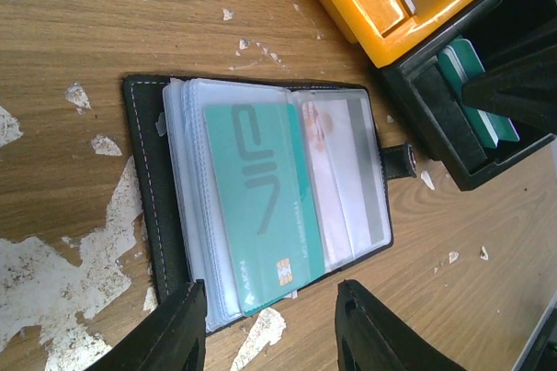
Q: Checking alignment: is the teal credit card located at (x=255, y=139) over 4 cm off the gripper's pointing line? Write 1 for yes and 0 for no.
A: 0
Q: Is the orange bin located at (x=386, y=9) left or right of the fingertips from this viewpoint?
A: Right
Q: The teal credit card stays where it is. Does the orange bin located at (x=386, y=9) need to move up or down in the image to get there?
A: Down
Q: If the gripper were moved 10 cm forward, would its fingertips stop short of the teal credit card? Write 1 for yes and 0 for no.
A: 0
